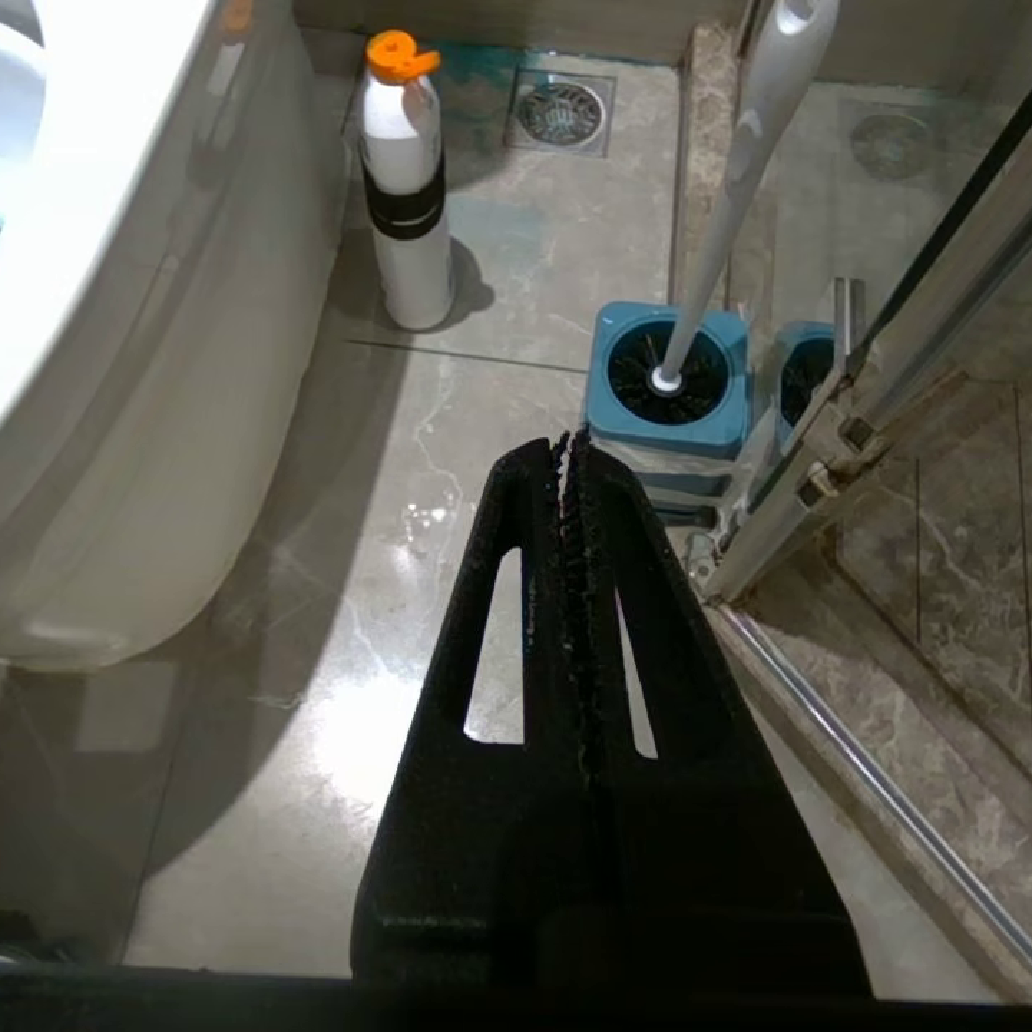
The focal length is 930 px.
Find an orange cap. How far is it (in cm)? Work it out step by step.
Position in the image: (396, 62)
Edges: (367, 57), (439, 57)
Apparent size = 439 − 367 = 72 px
Real size ≈ 4.6 cm
Distance from the camera = focal length × real size / apparent size = 930 × 4.6 / 72 = 59.4 cm
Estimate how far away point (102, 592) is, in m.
0.615
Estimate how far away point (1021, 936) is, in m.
0.591
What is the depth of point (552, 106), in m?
0.911
